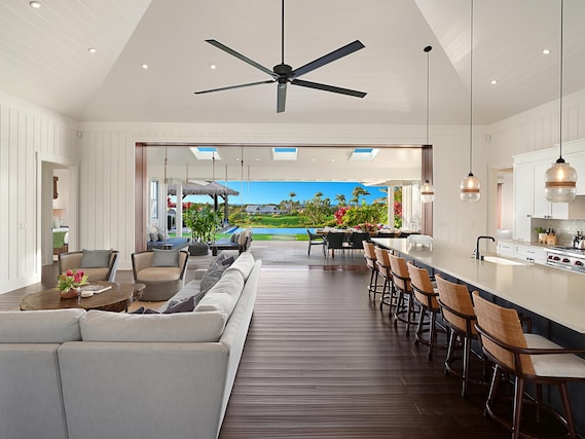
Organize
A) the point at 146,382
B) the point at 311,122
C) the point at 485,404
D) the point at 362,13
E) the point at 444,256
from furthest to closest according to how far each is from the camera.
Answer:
the point at 311,122
the point at 362,13
the point at 444,256
the point at 485,404
the point at 146,382

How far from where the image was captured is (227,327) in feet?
7.51

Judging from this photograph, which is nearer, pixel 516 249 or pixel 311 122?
pixel 516 249

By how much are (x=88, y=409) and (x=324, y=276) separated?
5.62 meters

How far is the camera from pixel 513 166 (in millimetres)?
6946

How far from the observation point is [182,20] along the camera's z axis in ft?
17.6

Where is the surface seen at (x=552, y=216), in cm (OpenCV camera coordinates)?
(405, -5, 575)

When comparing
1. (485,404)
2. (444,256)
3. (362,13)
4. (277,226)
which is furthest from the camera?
(277,226)

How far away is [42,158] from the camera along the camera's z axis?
22.1 ft

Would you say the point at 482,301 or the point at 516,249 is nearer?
the point at 482,301

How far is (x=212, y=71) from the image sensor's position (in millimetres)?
6490

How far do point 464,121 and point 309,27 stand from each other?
14.3 feet

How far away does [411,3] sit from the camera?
5132mm

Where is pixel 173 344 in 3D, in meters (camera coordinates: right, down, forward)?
(-0.66, 0.69, 2.00)

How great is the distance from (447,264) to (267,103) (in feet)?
16.6

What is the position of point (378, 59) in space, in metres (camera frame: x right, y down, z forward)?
(1.45, -2.70, 6.17)

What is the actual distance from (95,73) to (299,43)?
3.62m

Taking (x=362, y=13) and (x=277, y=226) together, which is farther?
(x=277, y=226)

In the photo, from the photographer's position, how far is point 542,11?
4557mm

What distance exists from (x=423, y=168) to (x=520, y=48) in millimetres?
3502

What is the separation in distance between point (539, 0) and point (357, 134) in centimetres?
410

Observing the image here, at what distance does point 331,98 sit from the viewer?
7.18 metres

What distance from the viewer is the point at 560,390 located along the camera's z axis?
1.99 m
